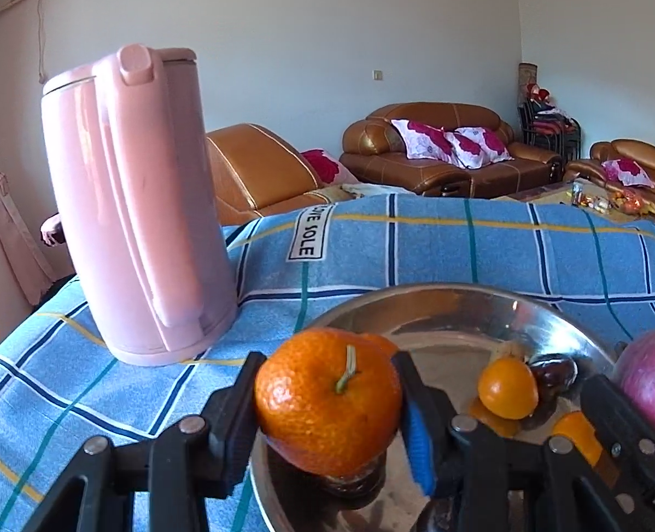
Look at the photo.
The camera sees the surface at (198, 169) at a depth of 22 cm.
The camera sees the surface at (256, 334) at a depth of 26 cm.
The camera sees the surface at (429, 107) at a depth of 259 cm.
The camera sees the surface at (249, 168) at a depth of 111 cm.
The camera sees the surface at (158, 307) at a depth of 16 cm.
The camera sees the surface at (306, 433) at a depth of 8 cm.
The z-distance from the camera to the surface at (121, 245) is 19 cm.
